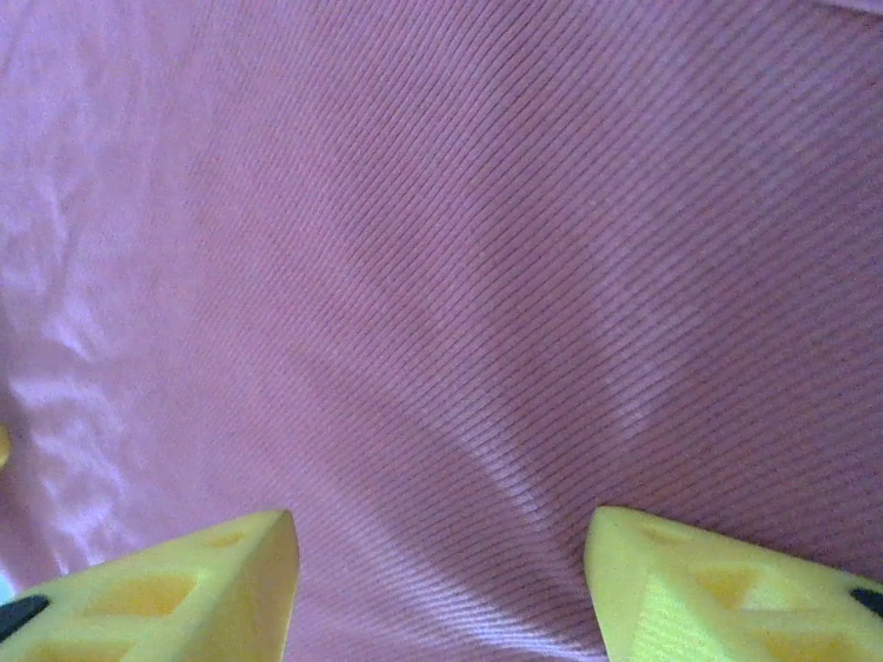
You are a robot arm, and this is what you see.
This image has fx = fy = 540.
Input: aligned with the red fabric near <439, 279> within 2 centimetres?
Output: no
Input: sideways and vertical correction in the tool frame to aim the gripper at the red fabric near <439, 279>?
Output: left 0.001 metres, then up 0.037 metres
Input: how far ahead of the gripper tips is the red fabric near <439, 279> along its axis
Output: 0.027 metres
